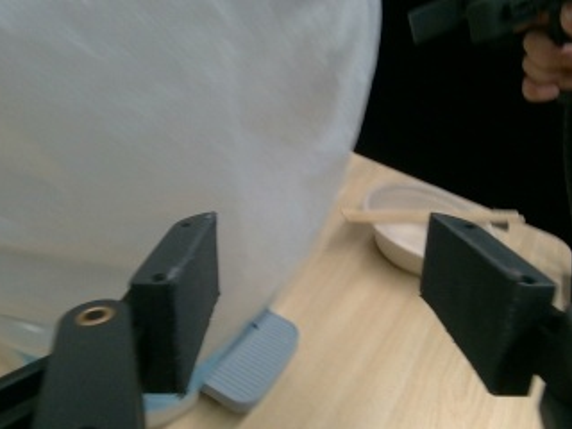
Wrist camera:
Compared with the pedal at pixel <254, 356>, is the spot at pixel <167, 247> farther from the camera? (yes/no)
No.

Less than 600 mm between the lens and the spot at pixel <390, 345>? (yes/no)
Yes.

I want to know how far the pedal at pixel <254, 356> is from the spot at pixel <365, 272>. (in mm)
164 mm.

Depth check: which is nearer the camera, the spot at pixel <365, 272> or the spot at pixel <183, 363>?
The spot at pixel <183, 363>.

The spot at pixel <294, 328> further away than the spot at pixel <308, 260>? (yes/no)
No.

